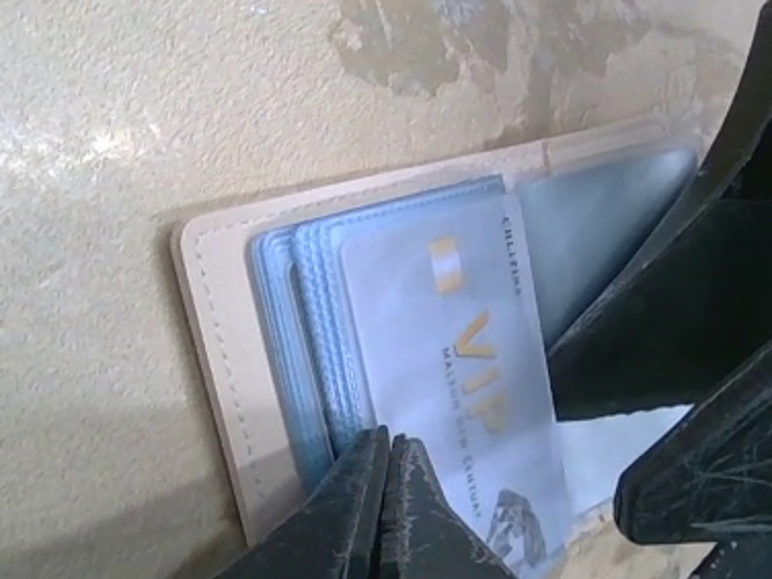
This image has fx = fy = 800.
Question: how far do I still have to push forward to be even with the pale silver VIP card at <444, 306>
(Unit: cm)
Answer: Approx. 3.1 centimetres

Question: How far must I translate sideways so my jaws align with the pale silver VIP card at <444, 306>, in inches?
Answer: Right 0.4 inches

